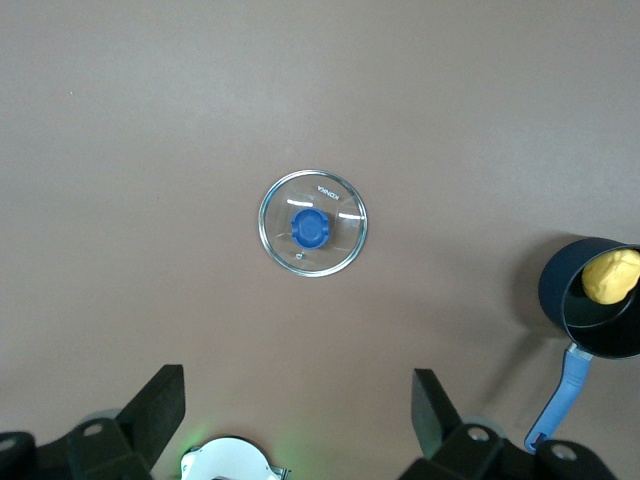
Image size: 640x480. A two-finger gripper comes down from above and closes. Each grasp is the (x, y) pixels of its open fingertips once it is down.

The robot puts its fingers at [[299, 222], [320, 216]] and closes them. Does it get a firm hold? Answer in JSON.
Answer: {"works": false, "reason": "too_narrow"}

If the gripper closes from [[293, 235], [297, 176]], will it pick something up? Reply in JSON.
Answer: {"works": false, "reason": "finger_hits_object"}

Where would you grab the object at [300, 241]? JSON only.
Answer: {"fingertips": [[288, 214], [335, 238]]}

